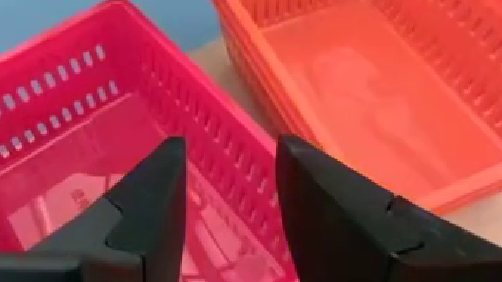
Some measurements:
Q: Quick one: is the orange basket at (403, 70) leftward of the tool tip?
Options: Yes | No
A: No
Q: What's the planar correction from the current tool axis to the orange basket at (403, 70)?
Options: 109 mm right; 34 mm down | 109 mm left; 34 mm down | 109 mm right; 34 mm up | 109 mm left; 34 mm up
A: 109 mm right; 34 mm down
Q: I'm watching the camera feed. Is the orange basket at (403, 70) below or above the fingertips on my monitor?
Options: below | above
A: above
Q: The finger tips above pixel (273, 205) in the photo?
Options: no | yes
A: yes
